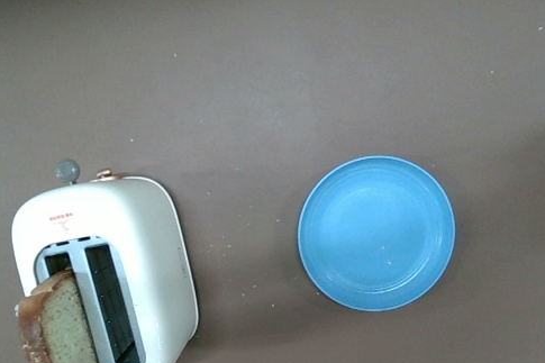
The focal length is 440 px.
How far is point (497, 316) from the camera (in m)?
0.589
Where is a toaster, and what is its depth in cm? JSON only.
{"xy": [111, 227], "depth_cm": 41.5}
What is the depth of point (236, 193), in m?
0.570
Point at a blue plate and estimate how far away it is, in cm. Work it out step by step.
Position in the image: (375, 229)
Edge pixels: (298, 233), (454, 233)
Span in pixels = 454 - 298 = 156 px
Actual span ~ 19.9 cm
Depth = focal length * actual span / span in pixels = 440 * 19.9 / 156 = 56.1 cm
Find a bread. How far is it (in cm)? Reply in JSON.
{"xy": [56, 336], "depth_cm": 38.1}
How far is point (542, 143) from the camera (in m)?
0.553
